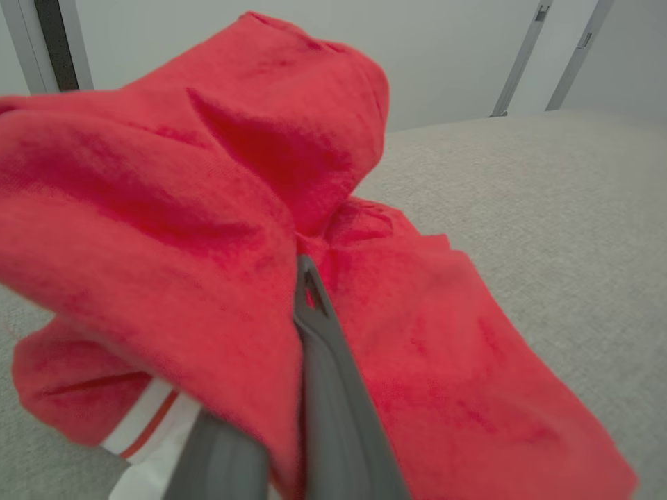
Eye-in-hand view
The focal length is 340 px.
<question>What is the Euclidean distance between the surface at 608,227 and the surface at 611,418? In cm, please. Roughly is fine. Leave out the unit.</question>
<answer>18</answer>
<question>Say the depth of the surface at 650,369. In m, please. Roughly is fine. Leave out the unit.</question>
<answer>0.18</answer>
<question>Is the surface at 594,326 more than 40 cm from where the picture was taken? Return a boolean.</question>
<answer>false</answer>
